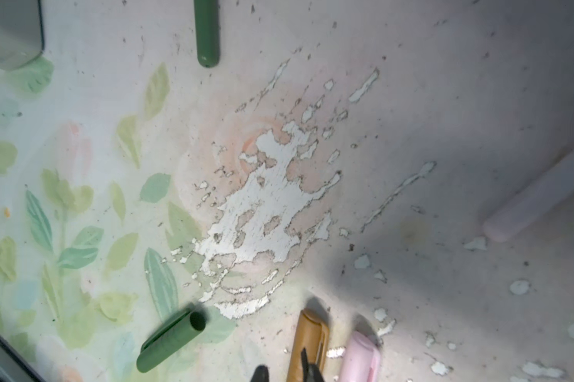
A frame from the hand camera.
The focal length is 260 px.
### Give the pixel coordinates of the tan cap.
<314, 327>

